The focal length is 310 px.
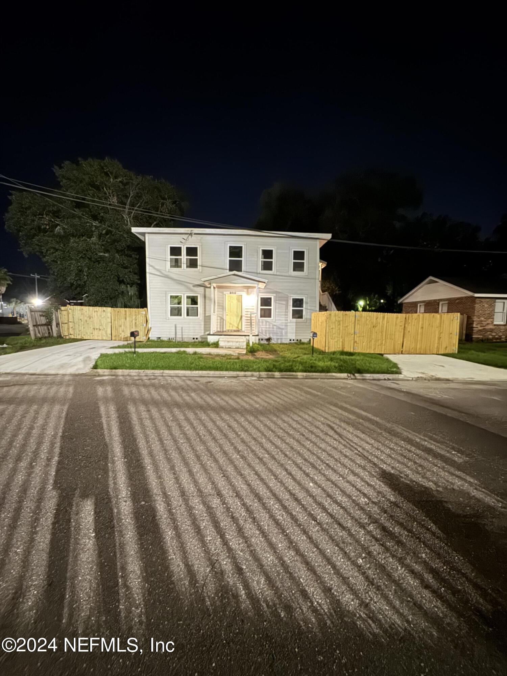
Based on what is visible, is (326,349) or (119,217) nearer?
(326,349)

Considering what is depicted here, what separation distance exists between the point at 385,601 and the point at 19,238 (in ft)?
110

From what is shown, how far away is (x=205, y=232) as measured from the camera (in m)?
17.7

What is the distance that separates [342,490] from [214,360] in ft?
26.5

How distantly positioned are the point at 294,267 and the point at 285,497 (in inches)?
650

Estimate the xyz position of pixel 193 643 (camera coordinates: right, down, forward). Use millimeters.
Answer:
(-322, 1646, 1649)

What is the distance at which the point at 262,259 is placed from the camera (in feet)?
59.6

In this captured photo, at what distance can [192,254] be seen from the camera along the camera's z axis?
1805 cm

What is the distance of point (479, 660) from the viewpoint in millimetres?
1579

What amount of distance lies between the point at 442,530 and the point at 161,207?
31.1 meters

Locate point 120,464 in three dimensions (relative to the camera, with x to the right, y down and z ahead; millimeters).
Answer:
(-1587, 1510, 3641)

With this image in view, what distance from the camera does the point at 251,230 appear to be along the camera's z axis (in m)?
18.0

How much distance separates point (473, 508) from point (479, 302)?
933 inches

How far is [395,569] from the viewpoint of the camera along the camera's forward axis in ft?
7.18

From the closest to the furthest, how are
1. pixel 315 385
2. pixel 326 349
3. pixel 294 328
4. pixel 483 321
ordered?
pixel 315 385 → pixel 326 349 → pixel 294 328 → pixel 483 321

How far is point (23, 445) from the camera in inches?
162

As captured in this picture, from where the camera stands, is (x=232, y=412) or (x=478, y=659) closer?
(x=478, y=659)

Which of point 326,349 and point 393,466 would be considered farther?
point 326,349

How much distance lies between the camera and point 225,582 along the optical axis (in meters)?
2.03

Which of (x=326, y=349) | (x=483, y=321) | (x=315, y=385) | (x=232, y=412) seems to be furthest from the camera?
(x=483, y=321)

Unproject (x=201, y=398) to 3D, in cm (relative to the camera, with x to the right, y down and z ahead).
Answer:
(-112, 131, 662)

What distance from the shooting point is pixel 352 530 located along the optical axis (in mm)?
2584

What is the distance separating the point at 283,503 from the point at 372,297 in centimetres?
4205
